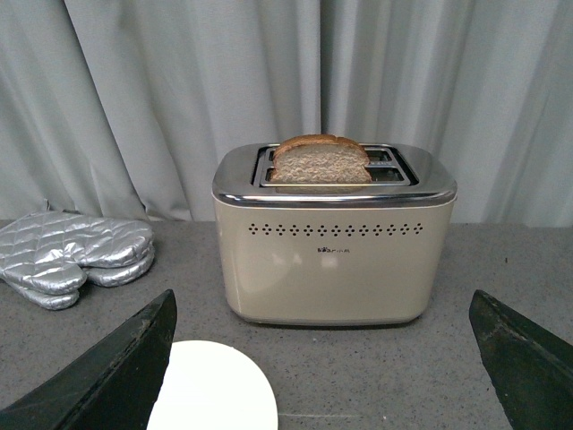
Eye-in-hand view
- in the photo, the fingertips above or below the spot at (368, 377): Above
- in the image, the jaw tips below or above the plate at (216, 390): Above
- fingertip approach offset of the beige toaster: 222 mm
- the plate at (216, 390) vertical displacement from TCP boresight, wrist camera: Down by 262 mm
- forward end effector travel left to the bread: 255 mm
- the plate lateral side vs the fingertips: Left
